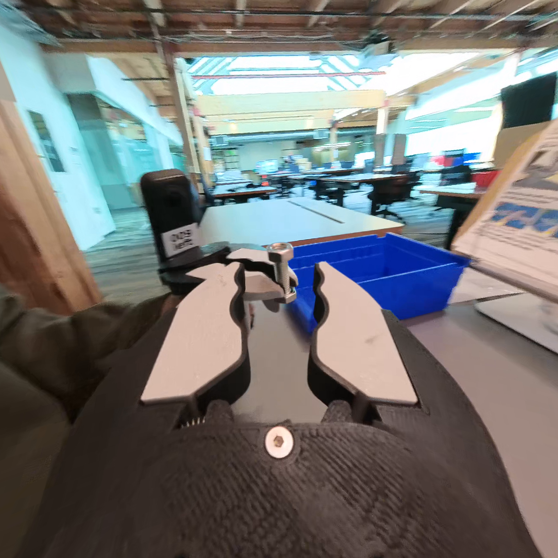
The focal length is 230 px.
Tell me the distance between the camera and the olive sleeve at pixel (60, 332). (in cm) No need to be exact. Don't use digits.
twenty-eight centimetres

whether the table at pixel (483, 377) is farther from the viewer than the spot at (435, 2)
no

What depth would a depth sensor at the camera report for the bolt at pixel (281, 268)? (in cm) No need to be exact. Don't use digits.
sixteen centimetres

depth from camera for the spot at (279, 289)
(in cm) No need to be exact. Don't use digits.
sixteen centimetres

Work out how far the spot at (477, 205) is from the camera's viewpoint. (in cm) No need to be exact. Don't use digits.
forty-two centimetres

